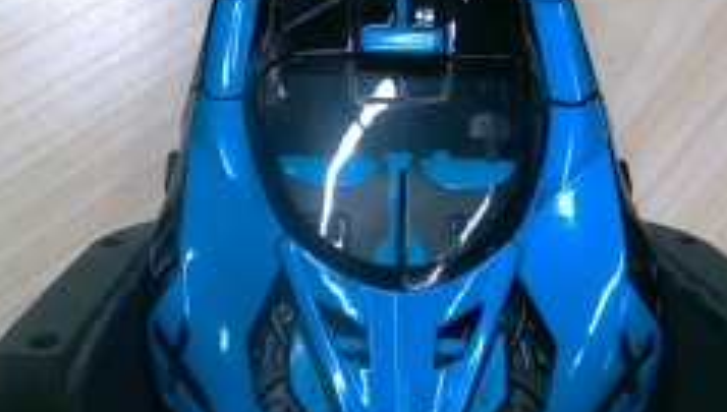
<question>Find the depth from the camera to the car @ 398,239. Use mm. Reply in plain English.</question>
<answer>The distance between the lens and the car @ 398,239 is 81 millimeters.</answer>
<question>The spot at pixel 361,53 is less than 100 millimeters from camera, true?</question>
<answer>yes</answer>
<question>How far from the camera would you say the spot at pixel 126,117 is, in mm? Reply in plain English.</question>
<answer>The depth at the spot at pixel 126,117 is 130 millimeters.</answer>
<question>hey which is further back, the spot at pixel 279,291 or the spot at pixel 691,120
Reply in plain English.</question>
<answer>Of the spot at pixel 279,291 and the spot at pixel 691,120, the one with the larger depth is the spot at pixel 691,120.</answer>
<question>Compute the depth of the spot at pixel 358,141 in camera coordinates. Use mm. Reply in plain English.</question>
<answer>The depth of the spot at pixel 358,141 is 85 millimeters.</answer>
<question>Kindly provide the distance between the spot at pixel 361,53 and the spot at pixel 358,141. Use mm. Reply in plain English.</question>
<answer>The distance of the spot at pixel 361,53 from the spot at pixel 358,141 is about 12 millimeters.</answer>
